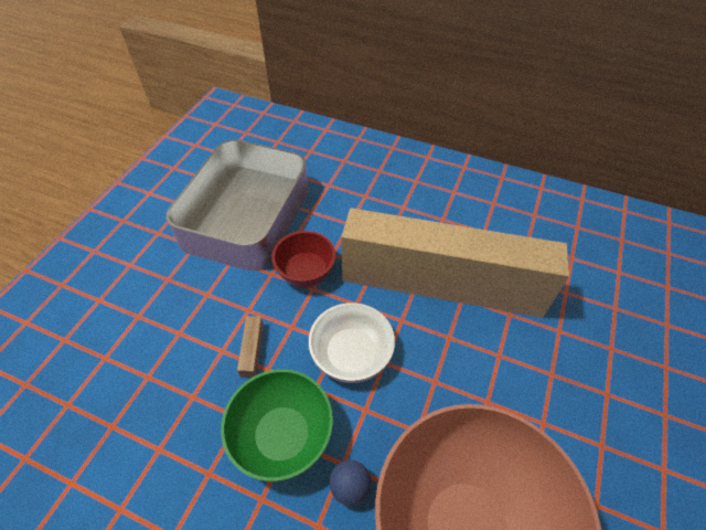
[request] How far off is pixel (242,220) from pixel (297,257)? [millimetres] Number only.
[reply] 108
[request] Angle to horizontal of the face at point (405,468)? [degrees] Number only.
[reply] 53
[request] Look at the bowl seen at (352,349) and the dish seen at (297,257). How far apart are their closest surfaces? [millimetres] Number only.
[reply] 43
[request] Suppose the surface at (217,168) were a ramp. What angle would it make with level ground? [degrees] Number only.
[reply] 90
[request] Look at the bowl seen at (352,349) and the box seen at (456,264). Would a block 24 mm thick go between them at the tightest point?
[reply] Yes.
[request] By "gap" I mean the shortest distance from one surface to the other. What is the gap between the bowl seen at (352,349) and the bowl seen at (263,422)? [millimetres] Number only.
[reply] 21
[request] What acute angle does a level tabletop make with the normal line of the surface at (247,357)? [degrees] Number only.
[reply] 90
